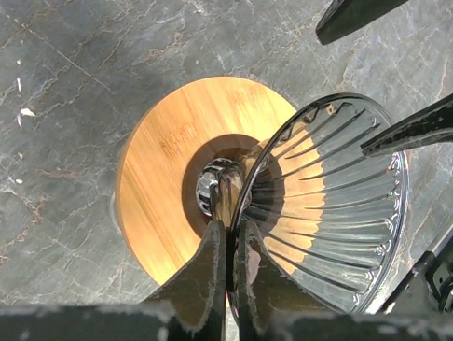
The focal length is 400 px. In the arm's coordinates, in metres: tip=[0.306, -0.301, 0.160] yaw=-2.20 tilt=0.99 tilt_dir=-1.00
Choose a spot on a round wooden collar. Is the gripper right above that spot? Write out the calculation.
Round wooden collar: at (222, 113)
Where the gripper would land: (181, 219)
Offset right in the image ≈ 0.023 m
Offset up in the image ≈ 0.052 m
Image right, in the arm's axes = (cos(yaw), sin(yaw)) = (cos(-2.20), sin(-2.20)) = (-0.589, -0.808)
Image up, in the arm's axes = (-sin(yaw), cos(yaw)) = (0.808, -0.589)
Move = offset right * image right + offset up * image up = 0.023 * (-0.589, -0.808) + 0.052 * (0.808, -0.589) = (0.028, -0.049) m
Goal = tip + move = (0.306, -0.301) + (0.028, -0.049) = (0.334, -0.350) m
Length of the move = sqrt(0.028^2 + (-0.049)^2) = 0.056 m
Lined up (within 0.02 m)? 0.056 >= 0.02, so no
